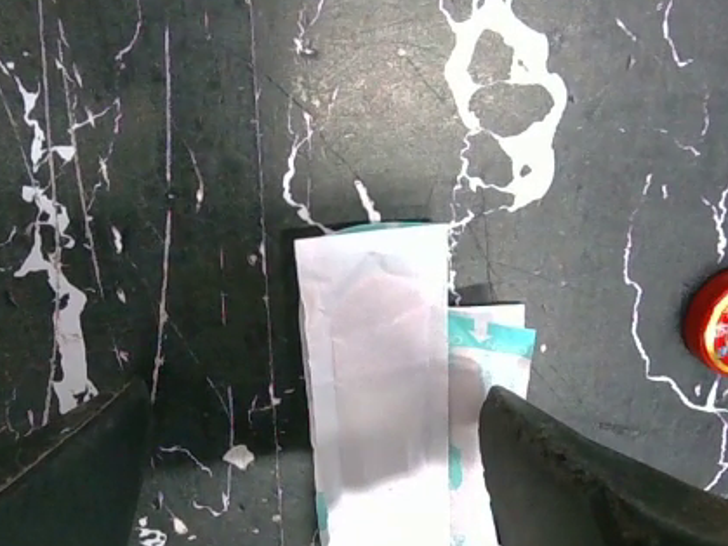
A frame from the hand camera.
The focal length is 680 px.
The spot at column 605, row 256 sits 16 cm from the camera.
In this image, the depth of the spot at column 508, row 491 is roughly 12 cm.
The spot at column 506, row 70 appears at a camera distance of 14 cm.
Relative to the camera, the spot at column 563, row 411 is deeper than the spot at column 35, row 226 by 3 cm.
